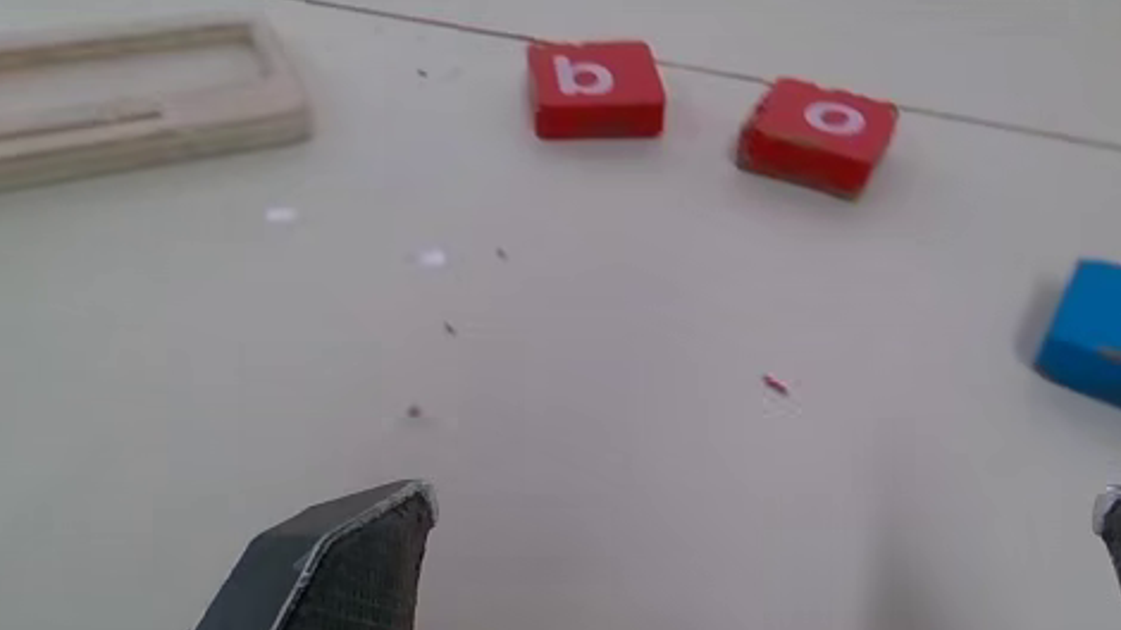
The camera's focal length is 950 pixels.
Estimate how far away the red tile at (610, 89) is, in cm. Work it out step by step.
Real size ≈ 3.3 cm
Edges: (530, 89), (661, 89)
Size in pixels = 661 - 530 = 131 px
Distance = focal length × real size / size in pixels = 950 × 3.3 / 131 = 23.9 cm
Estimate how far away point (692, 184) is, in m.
0.23
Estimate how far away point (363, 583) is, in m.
0.08
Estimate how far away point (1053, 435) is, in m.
0.18
